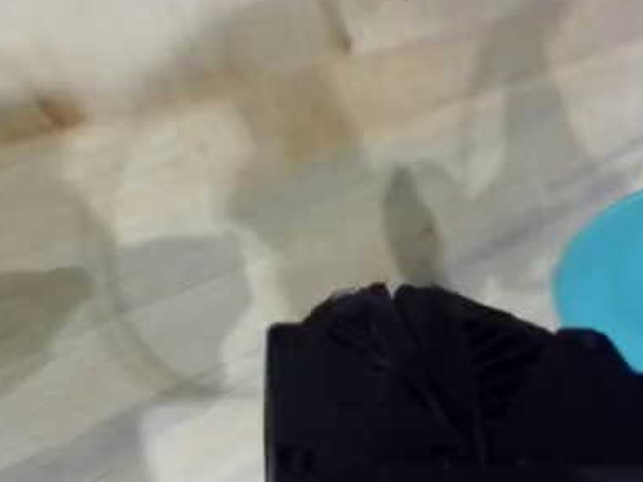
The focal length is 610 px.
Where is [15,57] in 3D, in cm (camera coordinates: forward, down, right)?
(24.9, -7.9, -13.1)

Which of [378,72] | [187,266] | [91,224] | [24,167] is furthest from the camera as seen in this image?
[378,72]

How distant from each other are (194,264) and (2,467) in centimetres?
13.1

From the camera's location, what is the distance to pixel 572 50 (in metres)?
0.494

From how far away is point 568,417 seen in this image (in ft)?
0.467

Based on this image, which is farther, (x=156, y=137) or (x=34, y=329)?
(x=156, y=137)

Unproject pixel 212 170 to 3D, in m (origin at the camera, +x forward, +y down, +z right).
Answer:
(0.313, -0.037, -0.057)

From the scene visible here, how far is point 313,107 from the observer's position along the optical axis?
34.8 cm

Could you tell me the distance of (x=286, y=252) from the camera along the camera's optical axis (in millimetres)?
346

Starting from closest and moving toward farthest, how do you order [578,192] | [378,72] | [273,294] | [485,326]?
1. [485,326]
2. [273,294]
3. [378,72]
4. [578,192]

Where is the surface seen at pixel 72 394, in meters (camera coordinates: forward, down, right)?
(0.278, 0.074, -0.119)

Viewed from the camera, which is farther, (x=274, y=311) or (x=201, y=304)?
(x=274, y=311)

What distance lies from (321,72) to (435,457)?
0.864ft

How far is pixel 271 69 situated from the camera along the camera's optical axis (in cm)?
32.9

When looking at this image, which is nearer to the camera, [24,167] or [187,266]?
[24,167]

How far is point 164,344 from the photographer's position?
0.305m

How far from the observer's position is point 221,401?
328 mm

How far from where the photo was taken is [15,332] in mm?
260

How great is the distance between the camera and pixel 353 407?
0.139m

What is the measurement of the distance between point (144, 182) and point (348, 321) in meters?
0.161

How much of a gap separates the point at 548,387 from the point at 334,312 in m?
0.057

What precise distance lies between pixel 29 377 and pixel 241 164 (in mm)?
150

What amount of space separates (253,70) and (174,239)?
0.099 m
